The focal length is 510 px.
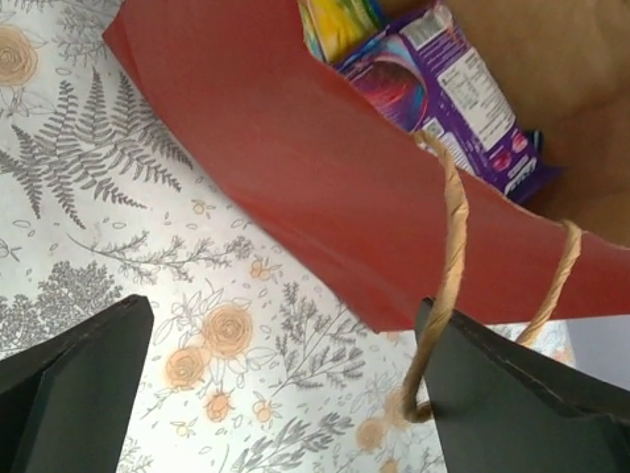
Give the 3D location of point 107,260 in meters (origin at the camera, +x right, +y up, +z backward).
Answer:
(-0.141, -0.016, -0.341)

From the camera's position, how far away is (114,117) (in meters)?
0.350

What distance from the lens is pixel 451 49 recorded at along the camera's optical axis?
1.128ft

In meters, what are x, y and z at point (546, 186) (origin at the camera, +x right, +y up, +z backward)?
(0.179, 0.039, -0.404)

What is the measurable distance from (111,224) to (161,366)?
4.12 inches

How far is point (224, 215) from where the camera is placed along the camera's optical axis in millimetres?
387

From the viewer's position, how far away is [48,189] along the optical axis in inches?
12.79

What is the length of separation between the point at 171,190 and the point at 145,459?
0.616 ft

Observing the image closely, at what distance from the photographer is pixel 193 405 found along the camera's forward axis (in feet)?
1.190

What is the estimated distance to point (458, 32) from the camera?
351 millimetres

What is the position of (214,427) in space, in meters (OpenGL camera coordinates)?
(-0.074, -0.139, -0.369)

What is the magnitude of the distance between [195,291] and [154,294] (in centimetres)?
3.0

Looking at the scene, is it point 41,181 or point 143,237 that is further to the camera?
point 143,237

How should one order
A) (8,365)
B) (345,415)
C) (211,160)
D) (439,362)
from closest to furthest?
1. (8,365)
2. (439,362)
3. (211,160)
4. (345,415)

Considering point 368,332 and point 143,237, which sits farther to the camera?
point 368,332

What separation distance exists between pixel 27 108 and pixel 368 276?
0.251m

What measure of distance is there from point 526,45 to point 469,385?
324 mm

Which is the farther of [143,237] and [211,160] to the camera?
[143,237]

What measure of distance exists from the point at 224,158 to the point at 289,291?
0.476ft

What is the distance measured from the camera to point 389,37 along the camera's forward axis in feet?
1.075

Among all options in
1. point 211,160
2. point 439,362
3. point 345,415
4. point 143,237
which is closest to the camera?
point 439,362

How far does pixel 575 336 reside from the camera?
2.096ft

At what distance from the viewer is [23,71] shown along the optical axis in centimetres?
32.3
